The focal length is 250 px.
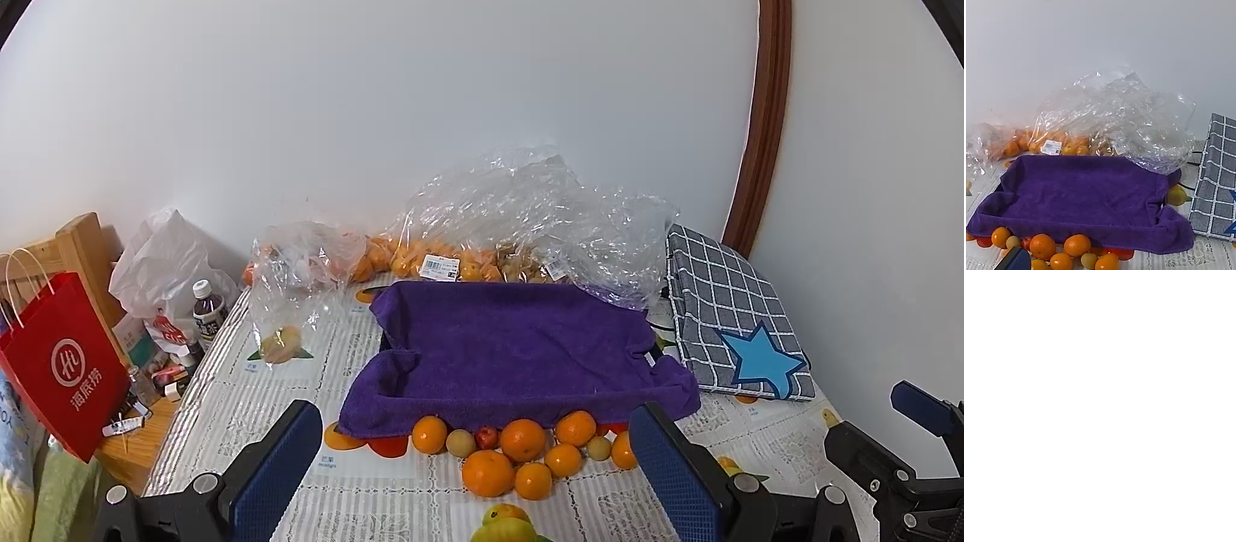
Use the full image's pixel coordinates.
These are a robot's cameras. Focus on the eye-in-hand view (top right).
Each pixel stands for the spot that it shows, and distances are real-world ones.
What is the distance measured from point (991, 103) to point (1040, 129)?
0.216 m

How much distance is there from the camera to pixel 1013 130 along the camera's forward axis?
663 millimetres

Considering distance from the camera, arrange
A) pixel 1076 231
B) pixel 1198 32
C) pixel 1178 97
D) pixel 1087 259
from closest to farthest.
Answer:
pixel 1087 259
pixel 1076 231
pixel 1178 97
pixel 1198 32

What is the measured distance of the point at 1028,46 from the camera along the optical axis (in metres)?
0.633

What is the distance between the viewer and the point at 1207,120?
65.3 cm

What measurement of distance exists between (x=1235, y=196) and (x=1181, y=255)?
0.549ft

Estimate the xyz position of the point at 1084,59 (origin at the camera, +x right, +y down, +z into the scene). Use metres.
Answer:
(-0.047, -0.201, 0.633)

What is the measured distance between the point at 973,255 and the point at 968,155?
0.287 meters

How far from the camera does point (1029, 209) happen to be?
439 mm

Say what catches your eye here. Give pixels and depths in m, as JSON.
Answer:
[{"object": "purple towel", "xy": [1082, 203], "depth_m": 0.446}]

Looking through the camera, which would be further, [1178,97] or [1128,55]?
[1128,55]

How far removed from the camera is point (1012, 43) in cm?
63.3

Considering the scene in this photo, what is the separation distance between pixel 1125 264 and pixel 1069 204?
6.55 inches

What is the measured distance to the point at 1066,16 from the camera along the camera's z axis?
589 millimetres

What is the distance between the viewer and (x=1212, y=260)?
0.989 ft

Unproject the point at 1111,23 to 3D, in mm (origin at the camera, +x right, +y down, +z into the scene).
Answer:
(18, -286, 585)

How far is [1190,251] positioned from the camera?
0.325 m

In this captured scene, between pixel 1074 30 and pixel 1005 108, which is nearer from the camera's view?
pixel 1074 30
